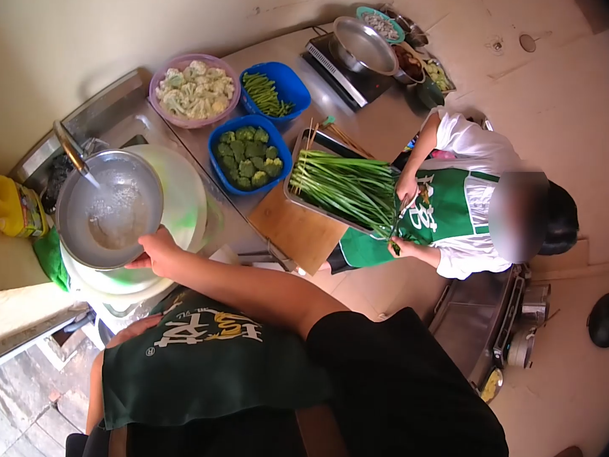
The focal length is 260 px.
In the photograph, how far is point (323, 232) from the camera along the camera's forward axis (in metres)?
0.793

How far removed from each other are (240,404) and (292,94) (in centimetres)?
82.1

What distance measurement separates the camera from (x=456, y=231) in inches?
29.44

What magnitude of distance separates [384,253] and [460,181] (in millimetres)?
676

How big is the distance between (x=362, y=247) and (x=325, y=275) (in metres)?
0.549

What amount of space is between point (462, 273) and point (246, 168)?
0.824m

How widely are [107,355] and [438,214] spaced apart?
2.929 feet

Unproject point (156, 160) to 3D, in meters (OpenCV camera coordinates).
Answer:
(-0.413, -0.193, 0.625)

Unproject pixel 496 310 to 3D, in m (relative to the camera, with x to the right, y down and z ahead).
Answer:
(1.654, 0.687, 1.673)

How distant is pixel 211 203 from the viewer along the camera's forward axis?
68.1cm

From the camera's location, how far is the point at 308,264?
0.785 m

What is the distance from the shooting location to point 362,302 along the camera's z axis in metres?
1.885

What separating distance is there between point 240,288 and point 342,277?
4.861ft

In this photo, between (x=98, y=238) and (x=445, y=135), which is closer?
(x=98, y=238)

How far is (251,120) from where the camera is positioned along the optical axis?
0.672 m

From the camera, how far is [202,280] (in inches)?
14.96

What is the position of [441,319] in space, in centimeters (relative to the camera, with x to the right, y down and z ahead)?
(144.2, 93.4, 230.5)

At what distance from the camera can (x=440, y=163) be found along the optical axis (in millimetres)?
798

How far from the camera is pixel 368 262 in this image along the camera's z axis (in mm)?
1323
